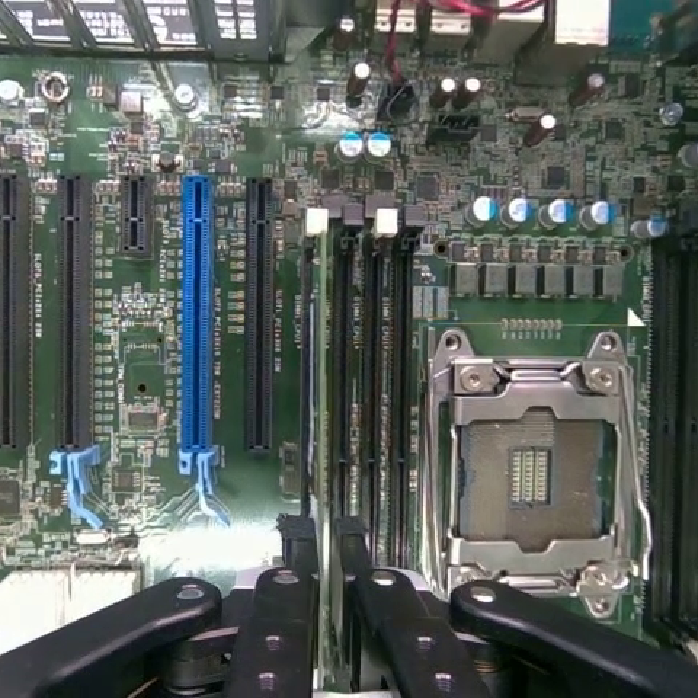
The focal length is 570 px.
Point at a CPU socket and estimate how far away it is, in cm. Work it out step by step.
Location: (532, 466)
Edges: (420, 471), (639, 475)
Apparent size = √((639 − 420)² + (475 − 471)²) = 219 px
True size ≈ 7.7 cm
Distance = focal length × true size ÷ apparent size = 570 × 7.7 ÷ 219 = 20.0 cm
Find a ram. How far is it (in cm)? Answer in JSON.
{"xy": [325, 364], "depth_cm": 19.4}
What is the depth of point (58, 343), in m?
0.190
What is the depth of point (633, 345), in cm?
20.3
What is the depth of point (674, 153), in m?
0.203
